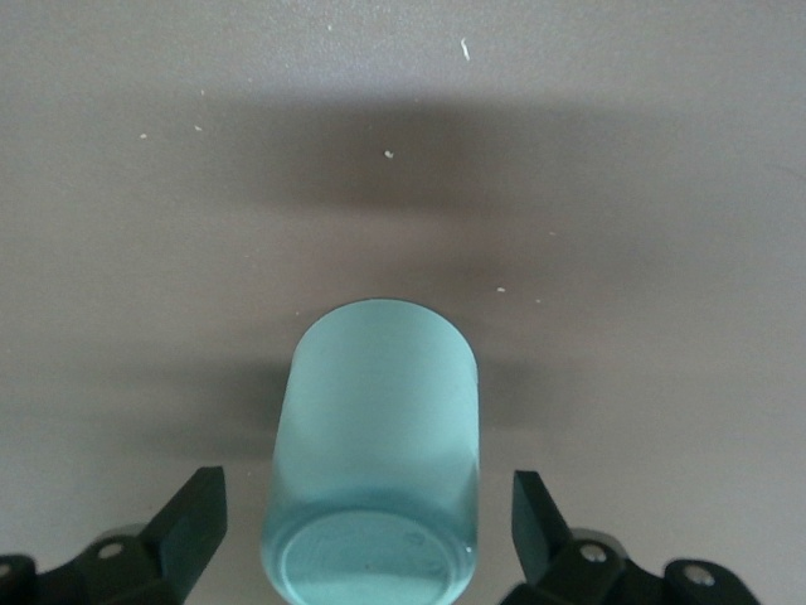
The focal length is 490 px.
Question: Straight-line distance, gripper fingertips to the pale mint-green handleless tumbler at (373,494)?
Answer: About 0.055 meters from the pale mint-green handleless tumbler at (373,494).

